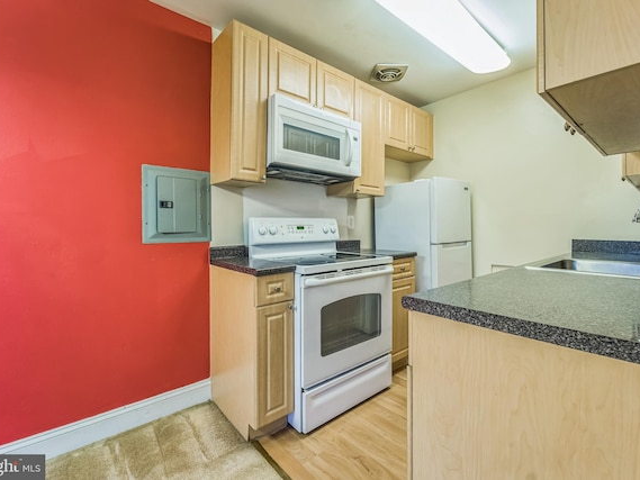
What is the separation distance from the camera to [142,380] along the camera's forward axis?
6.05 ft

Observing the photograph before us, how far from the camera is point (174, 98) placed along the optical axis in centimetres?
194

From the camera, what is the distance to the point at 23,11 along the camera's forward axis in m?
1.51

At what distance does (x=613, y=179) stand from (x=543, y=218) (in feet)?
1.62

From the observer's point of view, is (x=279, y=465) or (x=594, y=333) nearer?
(x=594, y=333)

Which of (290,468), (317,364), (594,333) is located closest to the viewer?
(594,333)

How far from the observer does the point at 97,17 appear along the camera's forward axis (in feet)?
5.57

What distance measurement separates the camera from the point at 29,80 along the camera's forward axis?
60.0 inches

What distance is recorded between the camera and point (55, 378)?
1601 millimetres

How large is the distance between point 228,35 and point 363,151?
1.21 meters

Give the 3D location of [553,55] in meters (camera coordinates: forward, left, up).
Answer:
(0.61, -0.47, 0.37)

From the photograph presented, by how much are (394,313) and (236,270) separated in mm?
1264

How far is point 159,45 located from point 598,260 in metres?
2.88

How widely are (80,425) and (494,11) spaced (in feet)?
10.8

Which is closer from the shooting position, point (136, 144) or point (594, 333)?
point (594, 333)

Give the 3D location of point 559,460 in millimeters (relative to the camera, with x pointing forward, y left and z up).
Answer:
(630, -492, -452)

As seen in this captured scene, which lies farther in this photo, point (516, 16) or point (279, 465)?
point (516, 16)

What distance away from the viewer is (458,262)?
2717mm

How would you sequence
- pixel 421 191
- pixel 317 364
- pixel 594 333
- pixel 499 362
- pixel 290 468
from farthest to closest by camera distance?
1. pixel 421 191
2. pixel 317 364
3. pixel 290 468
4. pixel 499 362
5. pixel 594 333

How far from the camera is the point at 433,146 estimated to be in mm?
3200

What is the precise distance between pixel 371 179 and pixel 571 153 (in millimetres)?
1522

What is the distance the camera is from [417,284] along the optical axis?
2.61m

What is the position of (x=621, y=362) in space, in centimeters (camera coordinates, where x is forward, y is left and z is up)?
(56, -55, -22)
